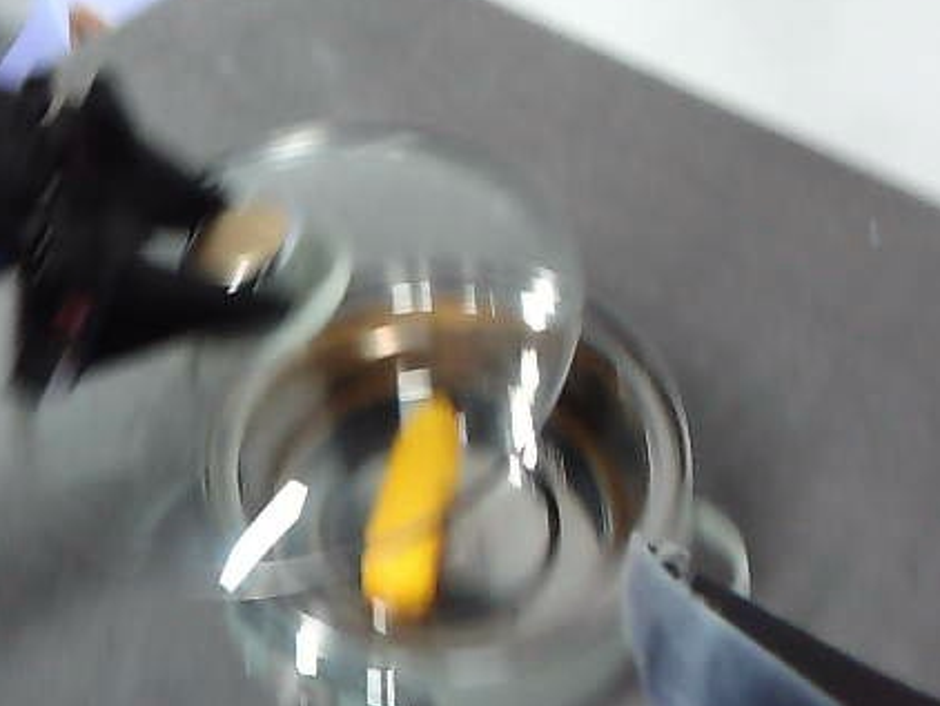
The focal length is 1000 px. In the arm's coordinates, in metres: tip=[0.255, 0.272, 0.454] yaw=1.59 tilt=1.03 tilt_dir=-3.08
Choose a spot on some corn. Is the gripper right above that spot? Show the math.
Corn: pixel (413, 506)
Going straight down, the gripper lands: below the image
Error right in the image ≈ 0.024 m
Error up in the image ≈ 0.211 m
Image right, in the arm's axes = (cos(yaw), sin(yaw)) = (cos(1.59), sin(1.59)) = (-0.019, 1.000)
Image up, in the arm's axes = (-sin(yaw), cos(yaw)) = (-1.000, -0.019)
Move = error right × image right + error up × image up = 0.024 × (-0.019, 1.000) + 0.211 × (-1.000, -0.019) = (-0.211, 0.020) m
Target = tip + move = (0.255, 0.272) + (-0.211, 0.020) = (0.044, 0.292) m
Distance to move = √((-0.211)² + 0.020²) = 0.212 m
Lined up (within 0.02 m)? 0.212 ≥ 0.02, so no
